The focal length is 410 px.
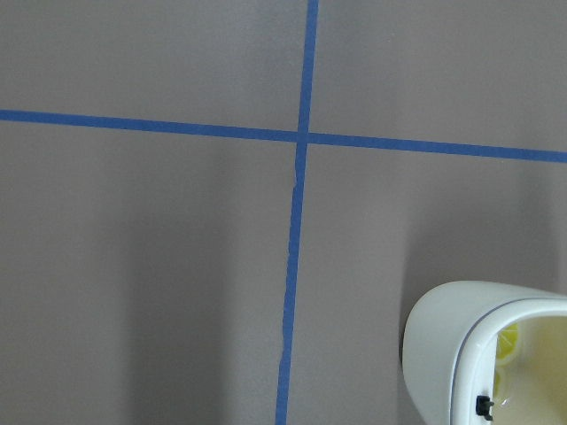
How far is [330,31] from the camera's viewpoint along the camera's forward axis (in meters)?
0.385

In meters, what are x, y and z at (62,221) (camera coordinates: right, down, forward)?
(-0.203, 0.010, 0.374)

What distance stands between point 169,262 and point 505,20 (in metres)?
0.390

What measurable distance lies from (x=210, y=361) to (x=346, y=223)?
0.581 ft

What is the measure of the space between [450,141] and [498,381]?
0.730 ft

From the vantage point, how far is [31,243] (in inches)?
14.68

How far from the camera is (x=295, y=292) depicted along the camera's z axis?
0.376 metres

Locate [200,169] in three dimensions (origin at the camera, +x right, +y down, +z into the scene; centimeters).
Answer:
(-7.8, -3.8, 37.8)

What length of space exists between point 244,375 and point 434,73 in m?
0.332

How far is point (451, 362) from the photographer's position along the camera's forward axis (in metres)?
0.255

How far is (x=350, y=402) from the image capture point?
37.3cm

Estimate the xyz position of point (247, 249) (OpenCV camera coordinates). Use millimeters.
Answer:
(-34, 35, 376)

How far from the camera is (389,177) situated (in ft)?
1.251

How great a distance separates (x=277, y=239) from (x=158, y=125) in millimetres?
153

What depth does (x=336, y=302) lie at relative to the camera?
0.376m

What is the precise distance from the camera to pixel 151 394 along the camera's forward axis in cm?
37.0

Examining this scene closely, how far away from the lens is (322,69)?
1.259 feet

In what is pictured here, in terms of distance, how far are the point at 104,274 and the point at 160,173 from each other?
0.104 m
